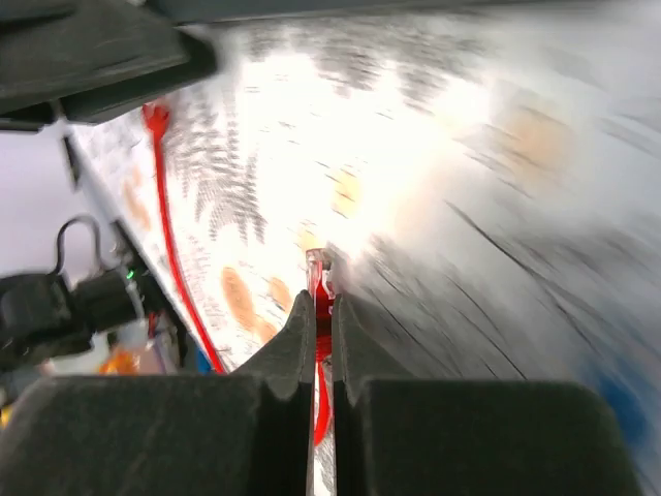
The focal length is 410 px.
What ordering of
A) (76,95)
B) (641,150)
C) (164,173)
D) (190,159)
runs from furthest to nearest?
(164,173), (190,159), (76,95), (641,150)

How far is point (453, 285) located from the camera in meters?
0.110

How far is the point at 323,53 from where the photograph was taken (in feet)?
0.401

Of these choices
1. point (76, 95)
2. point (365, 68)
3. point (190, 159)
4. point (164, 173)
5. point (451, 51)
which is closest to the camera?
point (451, 51)

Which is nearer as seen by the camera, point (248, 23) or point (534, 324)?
point (534, 324)

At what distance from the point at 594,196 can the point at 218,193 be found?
178 mm

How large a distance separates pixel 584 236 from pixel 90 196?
64.8cm

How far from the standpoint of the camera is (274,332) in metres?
0.214

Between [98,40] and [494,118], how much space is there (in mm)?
131

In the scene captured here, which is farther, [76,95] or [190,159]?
[190,159]

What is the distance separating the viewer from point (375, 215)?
126mm

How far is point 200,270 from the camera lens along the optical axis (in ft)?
0.910

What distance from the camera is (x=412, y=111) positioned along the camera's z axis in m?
0.104

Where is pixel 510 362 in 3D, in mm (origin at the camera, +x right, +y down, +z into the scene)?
(46, 28, 103)

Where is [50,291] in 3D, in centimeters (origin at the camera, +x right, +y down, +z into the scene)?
(-26.6, 3.7, 37.9)

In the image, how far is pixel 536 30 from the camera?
0.249ft

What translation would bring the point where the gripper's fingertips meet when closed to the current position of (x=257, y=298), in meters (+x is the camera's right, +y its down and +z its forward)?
(-0.038, 0.005, 0.068)

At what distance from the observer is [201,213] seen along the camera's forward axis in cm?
24.4

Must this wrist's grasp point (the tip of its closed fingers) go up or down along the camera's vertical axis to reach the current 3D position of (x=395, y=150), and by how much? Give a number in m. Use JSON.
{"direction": "up", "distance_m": 0.047}

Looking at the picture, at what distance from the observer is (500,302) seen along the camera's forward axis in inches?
3.95

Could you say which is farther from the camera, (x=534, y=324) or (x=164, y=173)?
(x=164, y=173)

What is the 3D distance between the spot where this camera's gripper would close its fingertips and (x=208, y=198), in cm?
11.5

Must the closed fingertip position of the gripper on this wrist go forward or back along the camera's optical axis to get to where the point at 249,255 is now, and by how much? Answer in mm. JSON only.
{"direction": "forward", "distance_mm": 60}

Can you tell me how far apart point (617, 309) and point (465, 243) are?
0.035m

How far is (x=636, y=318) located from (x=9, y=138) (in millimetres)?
708

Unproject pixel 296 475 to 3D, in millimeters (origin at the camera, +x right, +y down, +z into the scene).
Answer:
(-5, 34, 61)

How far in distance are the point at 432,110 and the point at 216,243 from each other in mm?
171
